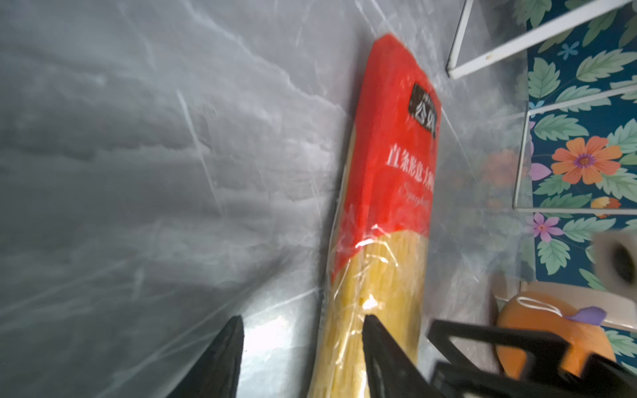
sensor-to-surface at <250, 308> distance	0.108 m.
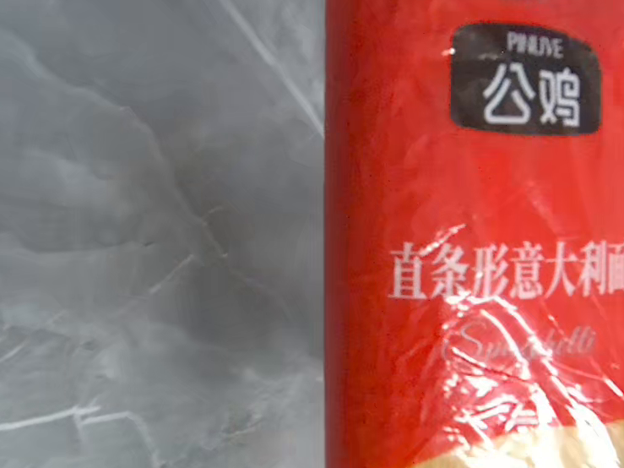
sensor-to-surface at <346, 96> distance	0.134 m.
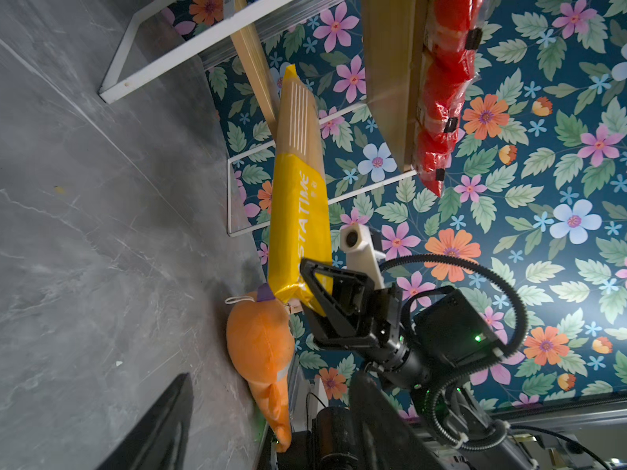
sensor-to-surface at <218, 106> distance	0.677 m.
